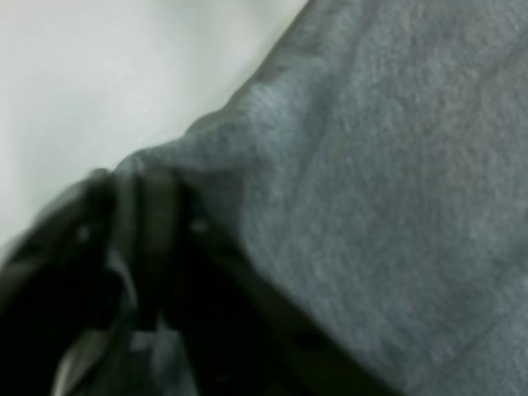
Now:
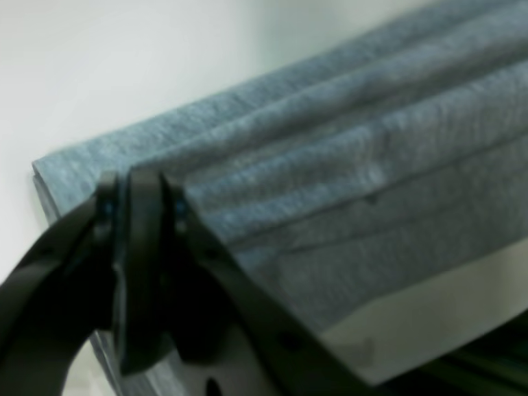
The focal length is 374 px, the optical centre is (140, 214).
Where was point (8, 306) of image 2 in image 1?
on the gripper
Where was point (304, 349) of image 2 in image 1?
on the gripper
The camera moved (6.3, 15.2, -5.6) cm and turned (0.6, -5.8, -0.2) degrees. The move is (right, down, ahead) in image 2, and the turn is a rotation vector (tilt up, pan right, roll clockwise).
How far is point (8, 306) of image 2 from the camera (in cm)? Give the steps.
Same point in image 1: it moves with the camera, so can't triangulate
Depth ~ 6.9 cm
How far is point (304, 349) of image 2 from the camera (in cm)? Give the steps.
Same point in image 1: it moves with the camera, so can't triangulate
Depth ~ 6.2 cm
